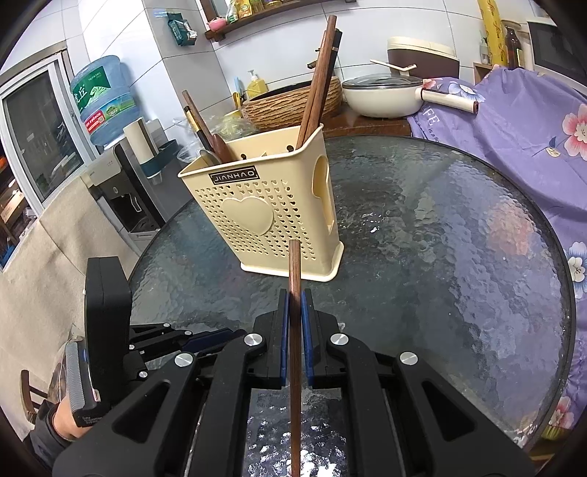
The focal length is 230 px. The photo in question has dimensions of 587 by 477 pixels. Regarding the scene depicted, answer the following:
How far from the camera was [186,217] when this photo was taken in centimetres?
48.9

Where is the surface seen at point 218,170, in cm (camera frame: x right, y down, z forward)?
(-6.5, -5.8, 18.3)

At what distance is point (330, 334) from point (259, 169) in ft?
0.430

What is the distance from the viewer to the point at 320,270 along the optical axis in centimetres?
24.7

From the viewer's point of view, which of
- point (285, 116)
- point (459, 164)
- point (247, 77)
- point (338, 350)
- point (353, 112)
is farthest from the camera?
point (247, 77)

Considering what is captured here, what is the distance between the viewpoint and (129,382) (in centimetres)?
9.1

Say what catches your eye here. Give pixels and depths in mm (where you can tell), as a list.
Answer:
- woven basket (290, 106): 645 mm
- dark handles (200, 127): 232 mm
- white lidded pot (382, 95): 528 mm
- single brown wooden chopstick (294, 330): 112 mm
- purple floral cloth (514, 121)
- water dispenser bottle (101, 99)

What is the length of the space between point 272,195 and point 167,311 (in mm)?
247

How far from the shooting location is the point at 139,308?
0.309m

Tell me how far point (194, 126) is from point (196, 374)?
0.263 meters

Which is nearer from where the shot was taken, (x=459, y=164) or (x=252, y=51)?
(x=459, y=164)

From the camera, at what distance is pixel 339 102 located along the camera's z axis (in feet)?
2.371

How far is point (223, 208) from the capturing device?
0.221 m

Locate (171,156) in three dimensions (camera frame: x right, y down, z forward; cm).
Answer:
(-49.1, -32.5, 77.7)

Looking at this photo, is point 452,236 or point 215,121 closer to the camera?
point 452,236

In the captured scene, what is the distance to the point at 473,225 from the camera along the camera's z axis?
23.9cm

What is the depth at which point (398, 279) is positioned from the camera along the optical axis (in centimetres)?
22.7

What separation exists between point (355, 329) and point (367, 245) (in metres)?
0.115
